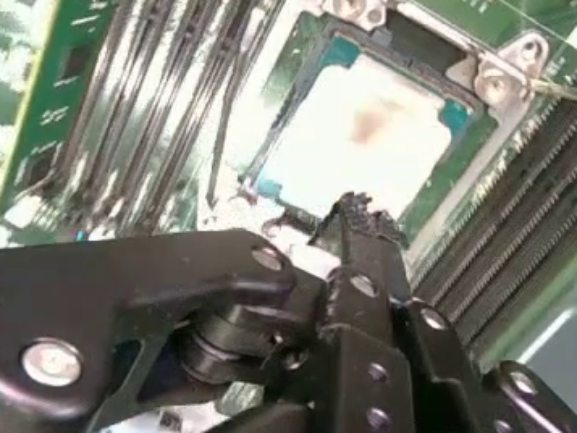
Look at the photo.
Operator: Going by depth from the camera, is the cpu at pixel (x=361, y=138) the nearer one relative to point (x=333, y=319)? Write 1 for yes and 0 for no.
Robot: 0
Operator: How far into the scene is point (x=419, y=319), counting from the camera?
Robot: around 125 millimeters
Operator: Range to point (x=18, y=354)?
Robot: around 68 millimeters
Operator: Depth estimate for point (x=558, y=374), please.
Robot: around 205 millimeters
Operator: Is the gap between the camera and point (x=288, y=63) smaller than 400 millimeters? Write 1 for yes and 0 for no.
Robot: 1
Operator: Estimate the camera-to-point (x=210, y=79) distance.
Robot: around 187 millimeters
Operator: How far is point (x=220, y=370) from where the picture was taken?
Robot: around 108 millimeters
